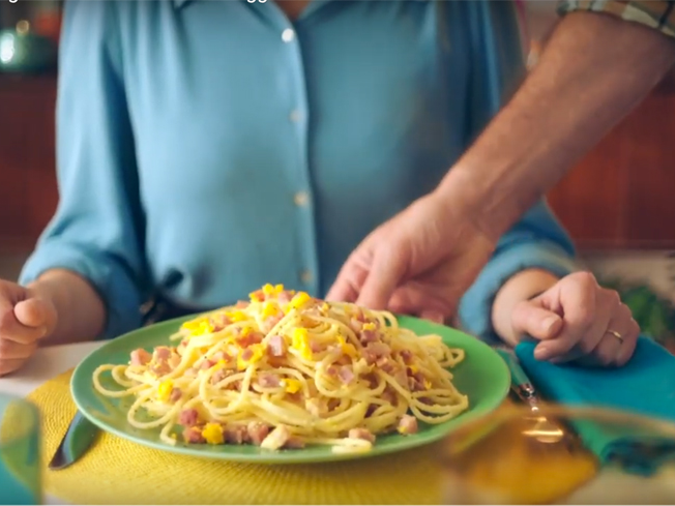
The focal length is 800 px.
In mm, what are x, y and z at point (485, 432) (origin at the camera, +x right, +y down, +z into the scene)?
(52, 63, 285)

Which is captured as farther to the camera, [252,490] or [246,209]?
[246,209]

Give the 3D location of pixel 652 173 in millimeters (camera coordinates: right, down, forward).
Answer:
(816, -207, 2112)

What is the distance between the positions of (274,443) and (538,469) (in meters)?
0.21

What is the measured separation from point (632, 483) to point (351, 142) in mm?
707

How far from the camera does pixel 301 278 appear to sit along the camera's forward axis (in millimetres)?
986

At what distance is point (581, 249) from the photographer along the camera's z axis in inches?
85.5

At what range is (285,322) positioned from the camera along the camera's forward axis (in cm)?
61

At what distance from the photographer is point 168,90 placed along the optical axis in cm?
97

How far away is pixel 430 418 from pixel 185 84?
0.58 metres

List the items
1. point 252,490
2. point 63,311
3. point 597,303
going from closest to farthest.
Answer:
point 252,490
point 597,303
point 63,311

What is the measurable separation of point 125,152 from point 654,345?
2.17 feet

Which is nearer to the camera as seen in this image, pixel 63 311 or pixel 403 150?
pixel 63 311

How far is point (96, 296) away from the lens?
0.88m

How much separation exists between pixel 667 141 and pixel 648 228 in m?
0.23

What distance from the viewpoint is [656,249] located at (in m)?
2.17

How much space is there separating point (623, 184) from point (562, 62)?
1.32 meters

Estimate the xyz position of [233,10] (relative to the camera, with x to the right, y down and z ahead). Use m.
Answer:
(-0.13, -0.30, 0.98)

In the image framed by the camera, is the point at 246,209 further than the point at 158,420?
Yes

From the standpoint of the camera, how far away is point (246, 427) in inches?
19.8

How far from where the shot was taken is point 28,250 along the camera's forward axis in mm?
2130

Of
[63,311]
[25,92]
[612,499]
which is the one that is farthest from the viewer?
[25,92]

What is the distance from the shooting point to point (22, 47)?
6.49 ft
